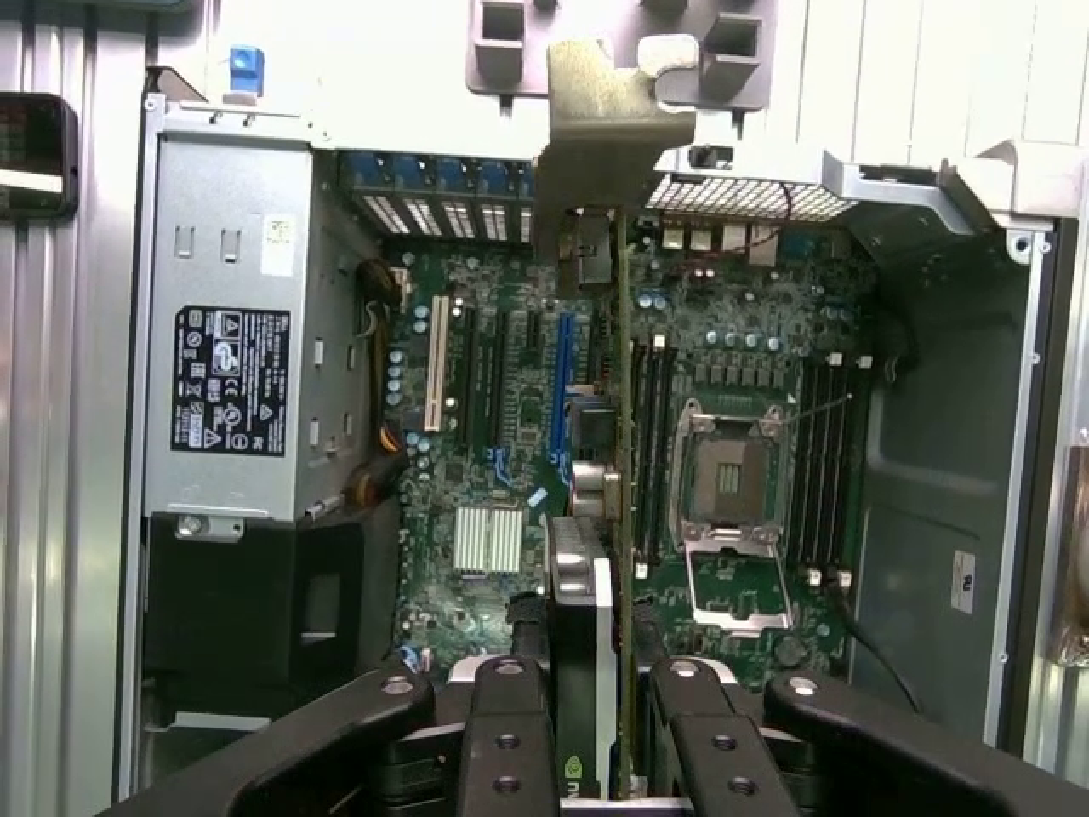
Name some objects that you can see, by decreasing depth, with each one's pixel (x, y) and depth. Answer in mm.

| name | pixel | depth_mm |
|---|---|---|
| silver heatsink | [487, 538] | 442 |
| green motherboard | [487, 365] | 440 |
| black smartphone | [39, 150] | 435 |

